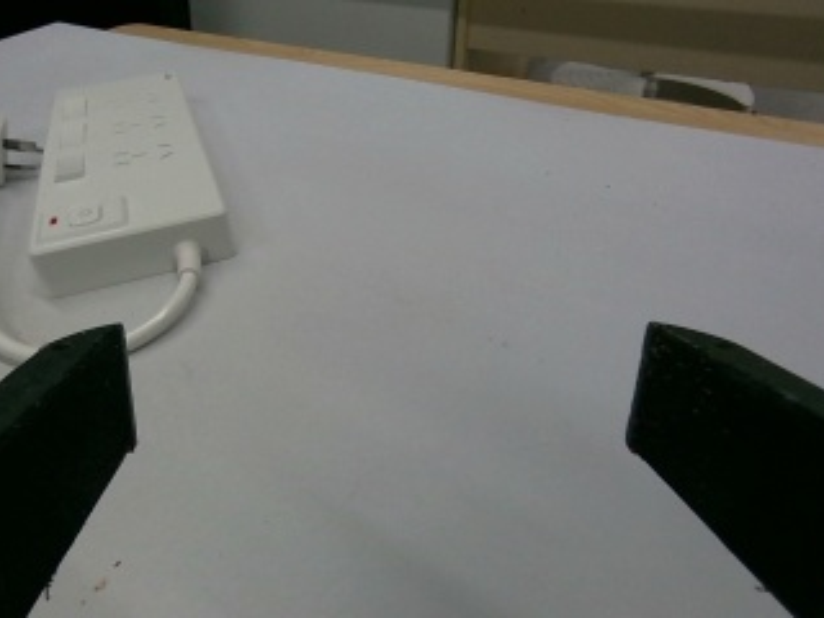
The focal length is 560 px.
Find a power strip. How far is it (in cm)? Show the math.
Position in the image: (130, 199)
Edge pixels: (38, 198), (206, 160)
Size in the image = √((206 - 38)² + (198 - 160)²) = 172 px
Real size ≈ 8.2 cm
Depth = focal length × real size / size in the image = 560 × 8.2 / 172 = 26.7 cm
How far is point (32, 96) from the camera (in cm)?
45.2
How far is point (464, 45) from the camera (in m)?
1.419
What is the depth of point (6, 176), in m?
0.343
